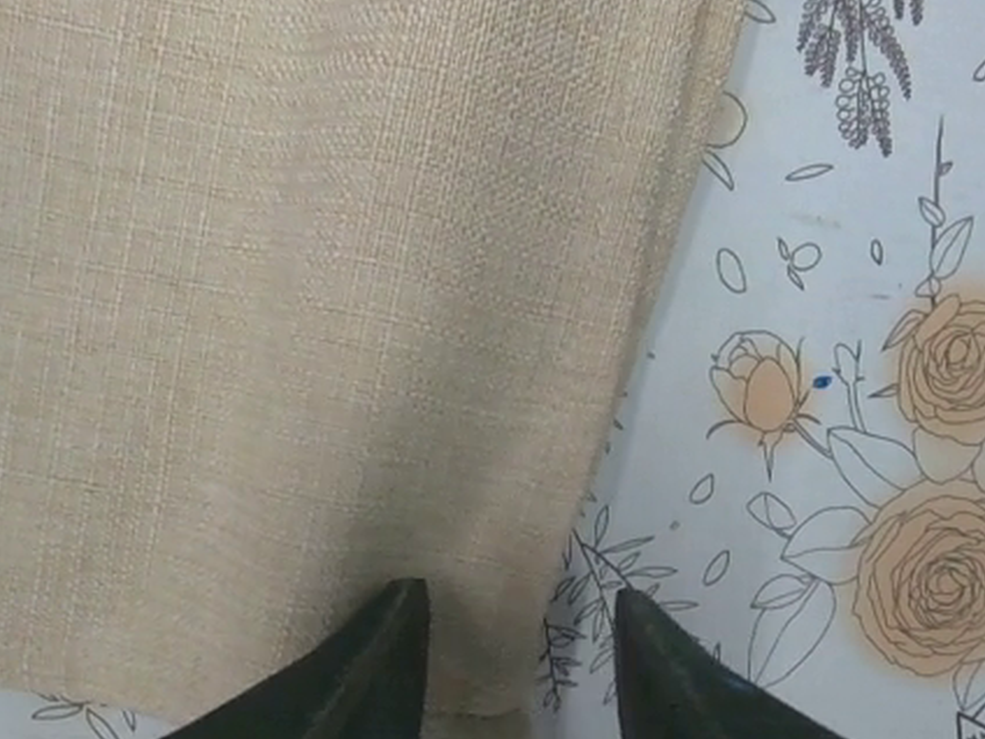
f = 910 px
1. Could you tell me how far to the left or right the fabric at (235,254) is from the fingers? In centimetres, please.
4.7 to the left
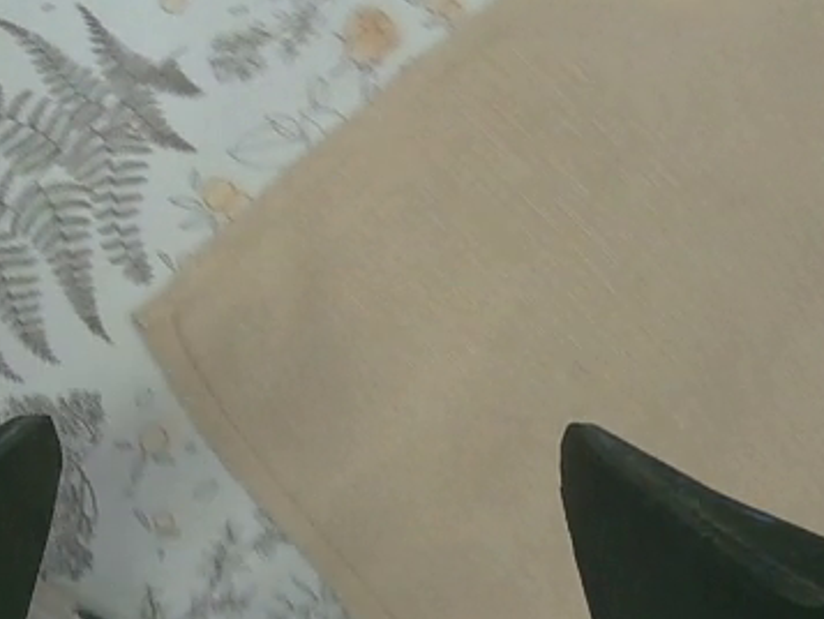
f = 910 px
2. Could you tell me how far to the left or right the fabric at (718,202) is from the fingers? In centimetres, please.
13.5 to the right
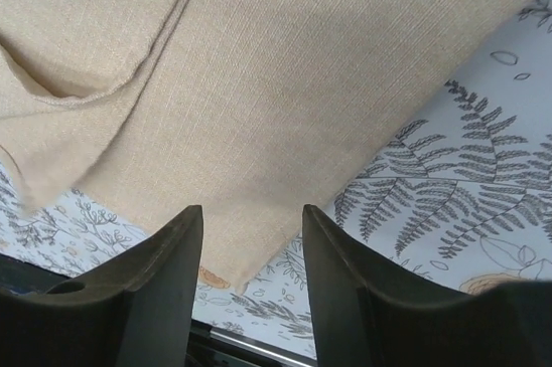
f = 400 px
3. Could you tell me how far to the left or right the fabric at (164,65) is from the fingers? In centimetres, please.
4.1 to the left
